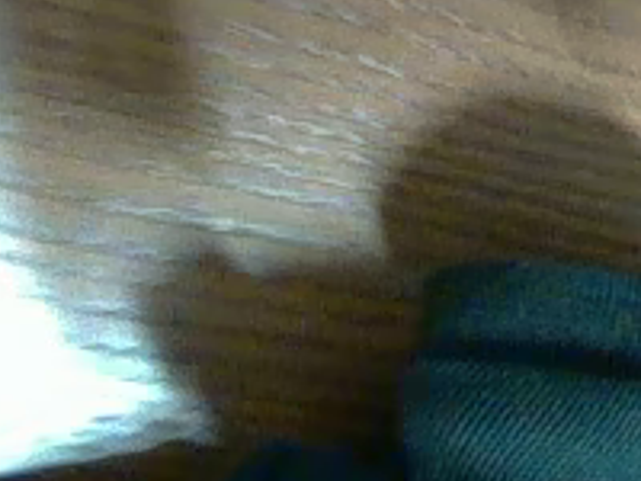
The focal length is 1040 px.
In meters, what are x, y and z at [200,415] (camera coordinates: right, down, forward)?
(-0.016, 0.024, 0.148)

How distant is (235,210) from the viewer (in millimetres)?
141

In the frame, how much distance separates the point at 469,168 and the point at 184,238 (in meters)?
0.039

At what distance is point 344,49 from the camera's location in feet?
0.449

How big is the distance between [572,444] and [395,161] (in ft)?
0.145

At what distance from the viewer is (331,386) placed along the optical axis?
0.149 m

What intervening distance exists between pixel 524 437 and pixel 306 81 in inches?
2.10

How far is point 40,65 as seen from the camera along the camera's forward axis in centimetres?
13.3

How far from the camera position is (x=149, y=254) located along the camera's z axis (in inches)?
5.55

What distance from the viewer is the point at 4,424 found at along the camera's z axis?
5.69 inches

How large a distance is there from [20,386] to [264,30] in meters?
0.056

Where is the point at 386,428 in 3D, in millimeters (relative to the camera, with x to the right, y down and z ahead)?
(10, 27, 153)

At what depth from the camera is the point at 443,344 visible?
13.9 cm

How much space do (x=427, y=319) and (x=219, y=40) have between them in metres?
0.046

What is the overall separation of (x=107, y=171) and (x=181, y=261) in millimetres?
15

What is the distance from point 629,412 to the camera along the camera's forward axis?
13.2 centimetres

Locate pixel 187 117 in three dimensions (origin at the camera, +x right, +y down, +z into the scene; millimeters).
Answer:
(-16, -15, 136)

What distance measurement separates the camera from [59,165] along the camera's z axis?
136 millimetres
